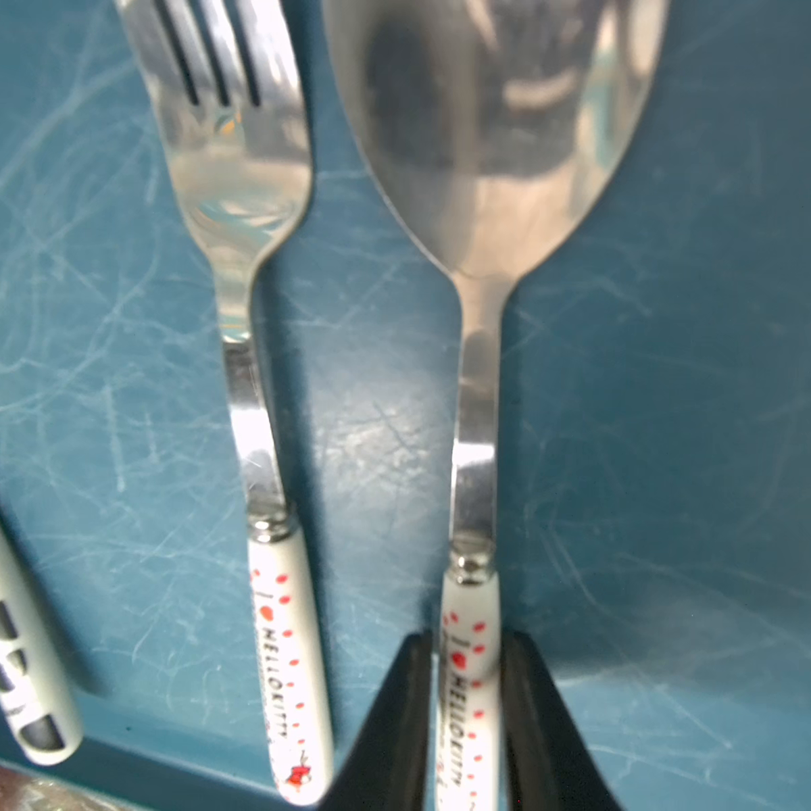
A sideways reach starts at the matching fork @ <215, 52> and ends at the spoon @ <495, 94>. Which image direction is that, left or right? right
Counting items across the picture from one side, which side, right or left, should you count from for the matching fork @ <215, 52> to be counted before the spoon @ <495, 94>? left
